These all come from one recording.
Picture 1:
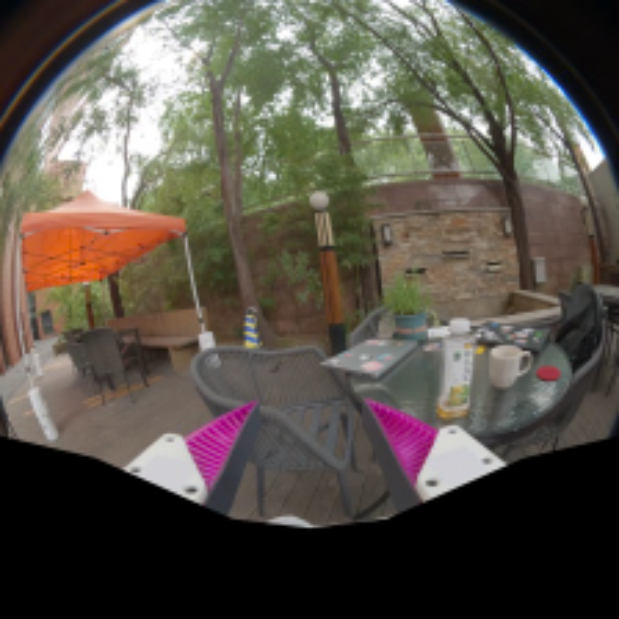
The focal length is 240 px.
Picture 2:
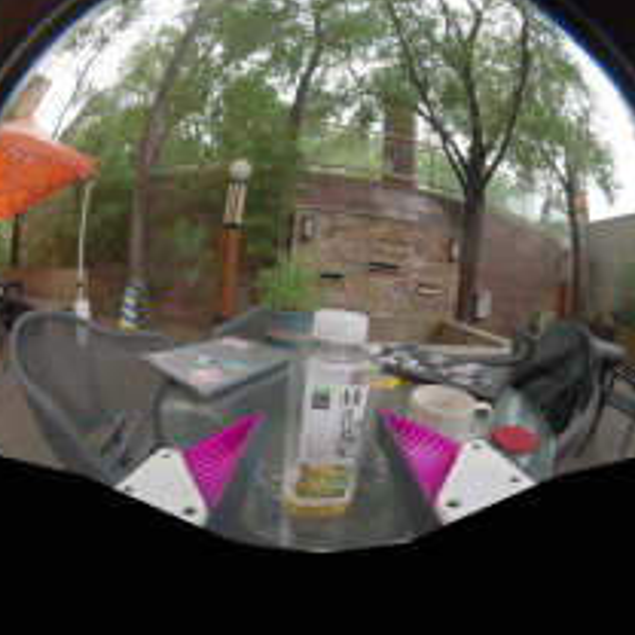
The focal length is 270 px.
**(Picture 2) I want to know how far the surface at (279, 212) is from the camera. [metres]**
2.77

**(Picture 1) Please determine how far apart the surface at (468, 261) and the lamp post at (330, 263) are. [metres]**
2.24

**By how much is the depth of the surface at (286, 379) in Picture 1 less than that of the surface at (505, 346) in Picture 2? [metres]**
1.03

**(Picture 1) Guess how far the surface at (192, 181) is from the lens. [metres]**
3.21

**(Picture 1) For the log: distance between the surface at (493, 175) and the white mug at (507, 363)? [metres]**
4.23

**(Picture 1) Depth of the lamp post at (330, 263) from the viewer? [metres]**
2.72

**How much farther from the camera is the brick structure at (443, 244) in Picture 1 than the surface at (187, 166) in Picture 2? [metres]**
0.59

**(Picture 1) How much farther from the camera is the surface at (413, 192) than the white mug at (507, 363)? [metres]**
2.75

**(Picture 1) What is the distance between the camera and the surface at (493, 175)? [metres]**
2.66

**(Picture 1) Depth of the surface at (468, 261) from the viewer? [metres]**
3.09

